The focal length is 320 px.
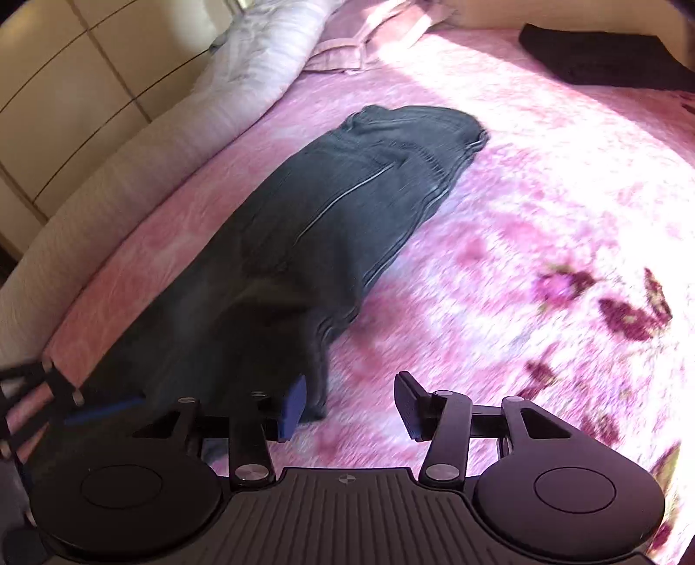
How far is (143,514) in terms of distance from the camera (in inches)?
1.60

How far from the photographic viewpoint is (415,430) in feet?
0.324

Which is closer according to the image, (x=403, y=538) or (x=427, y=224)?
(x=403, y=538)

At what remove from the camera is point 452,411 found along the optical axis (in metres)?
0.084

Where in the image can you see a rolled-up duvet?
[261,65]

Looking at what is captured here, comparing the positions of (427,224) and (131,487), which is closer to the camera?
(131,487)

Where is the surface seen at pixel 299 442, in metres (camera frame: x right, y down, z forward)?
(-0.026, 0.097, 0.212)

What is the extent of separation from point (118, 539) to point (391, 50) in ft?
2.514

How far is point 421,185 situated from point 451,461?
24.0 cm

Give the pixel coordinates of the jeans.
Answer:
[347, 217]

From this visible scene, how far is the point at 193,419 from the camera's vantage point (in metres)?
0.079

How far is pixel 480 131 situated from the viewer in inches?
10.85

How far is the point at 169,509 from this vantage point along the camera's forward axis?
0.142 ft

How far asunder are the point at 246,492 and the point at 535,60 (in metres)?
0.659

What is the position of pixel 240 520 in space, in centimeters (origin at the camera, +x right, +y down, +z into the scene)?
(-1.6, 3.7, 4.5)

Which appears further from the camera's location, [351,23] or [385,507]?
[351,23]

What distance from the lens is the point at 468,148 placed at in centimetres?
27.3

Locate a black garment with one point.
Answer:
(603, 56)

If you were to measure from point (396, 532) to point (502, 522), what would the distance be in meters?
0.018

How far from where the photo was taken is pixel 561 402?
5.51 inches
